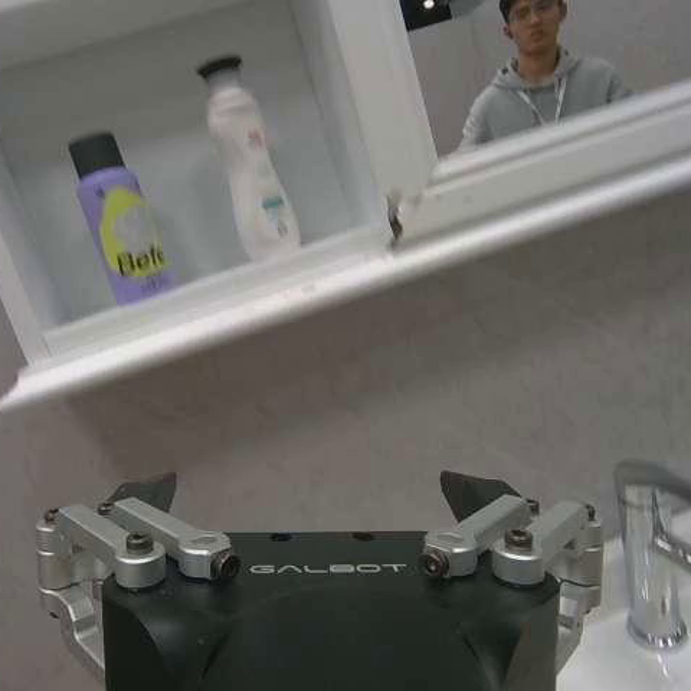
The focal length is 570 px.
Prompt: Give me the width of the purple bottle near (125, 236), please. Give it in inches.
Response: 1.5 inches.

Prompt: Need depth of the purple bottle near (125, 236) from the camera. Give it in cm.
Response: 34.8 centimeters.

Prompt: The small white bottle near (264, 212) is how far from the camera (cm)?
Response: 36.3 centimeters.

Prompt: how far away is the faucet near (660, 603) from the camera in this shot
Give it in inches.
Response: 16.3 inches.

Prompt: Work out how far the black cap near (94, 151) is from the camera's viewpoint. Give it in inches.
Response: 13.1 inches.

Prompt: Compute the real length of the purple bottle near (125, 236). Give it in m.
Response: 0.102 meters.

